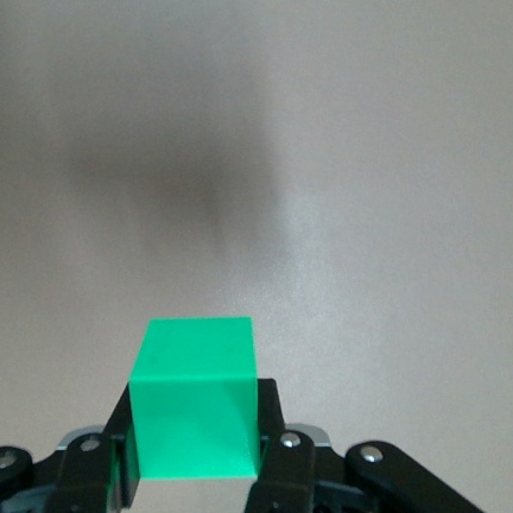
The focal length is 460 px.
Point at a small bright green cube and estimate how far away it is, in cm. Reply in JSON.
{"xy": [194, 385], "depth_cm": 12.0}
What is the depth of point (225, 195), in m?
0.296
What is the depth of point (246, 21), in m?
0.288
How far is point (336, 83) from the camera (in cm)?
29.0
